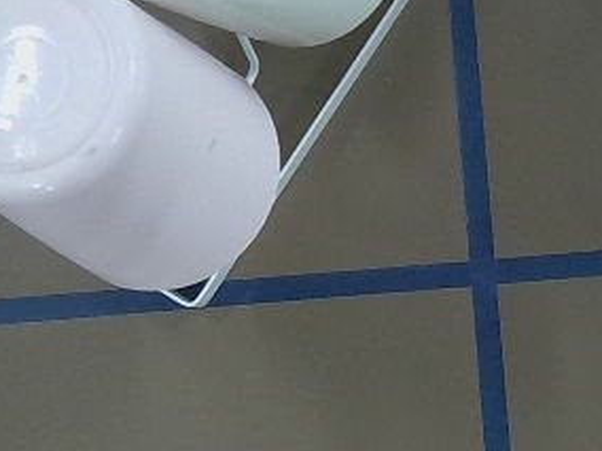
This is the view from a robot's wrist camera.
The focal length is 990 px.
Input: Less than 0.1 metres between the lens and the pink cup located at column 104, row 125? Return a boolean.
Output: False
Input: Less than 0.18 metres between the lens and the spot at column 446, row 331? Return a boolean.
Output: False
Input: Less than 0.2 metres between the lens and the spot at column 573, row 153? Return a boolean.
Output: False
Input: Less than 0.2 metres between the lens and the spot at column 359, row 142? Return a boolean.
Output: False
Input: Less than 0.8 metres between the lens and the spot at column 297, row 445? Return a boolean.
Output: True
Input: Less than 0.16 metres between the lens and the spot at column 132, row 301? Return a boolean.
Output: False
